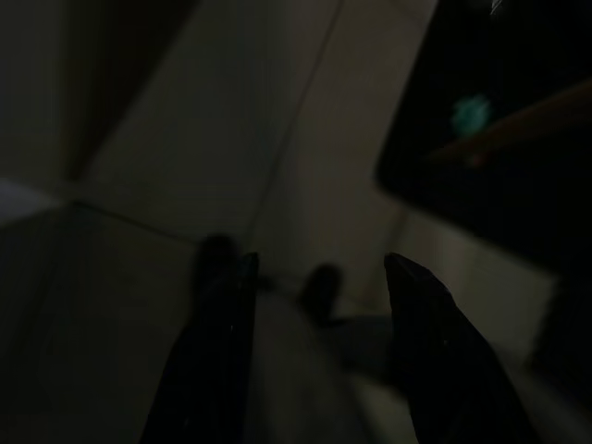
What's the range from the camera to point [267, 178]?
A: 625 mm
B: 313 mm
A
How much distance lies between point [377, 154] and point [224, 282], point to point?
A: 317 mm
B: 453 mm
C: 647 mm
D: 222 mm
C
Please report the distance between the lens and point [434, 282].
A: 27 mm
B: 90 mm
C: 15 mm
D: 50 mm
B
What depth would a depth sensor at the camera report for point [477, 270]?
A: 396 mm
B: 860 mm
B
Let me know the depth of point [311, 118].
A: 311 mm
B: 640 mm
B
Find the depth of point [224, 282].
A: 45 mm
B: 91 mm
B
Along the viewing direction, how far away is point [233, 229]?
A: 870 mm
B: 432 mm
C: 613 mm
C
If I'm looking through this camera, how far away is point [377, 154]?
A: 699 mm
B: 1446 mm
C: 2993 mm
A
